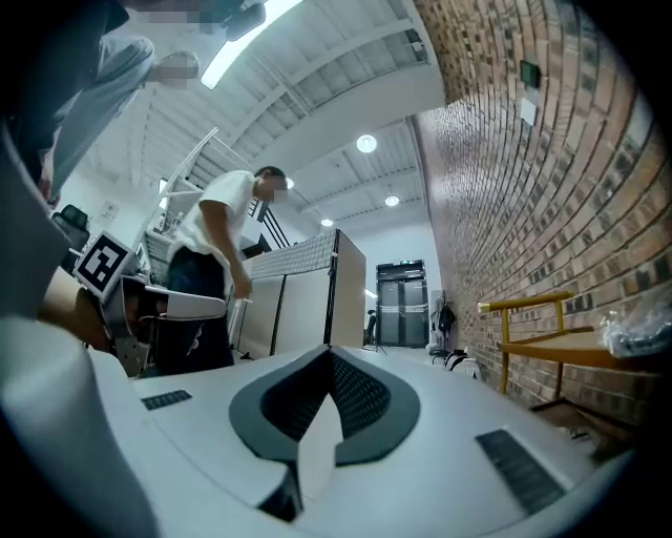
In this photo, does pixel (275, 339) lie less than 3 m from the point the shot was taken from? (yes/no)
yes
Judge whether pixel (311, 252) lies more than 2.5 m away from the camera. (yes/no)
no
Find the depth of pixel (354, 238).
about 7.75 m
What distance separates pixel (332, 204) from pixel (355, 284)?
about 5.96 m
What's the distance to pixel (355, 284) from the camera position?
about 2.05 m
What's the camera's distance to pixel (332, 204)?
about 7.12 m
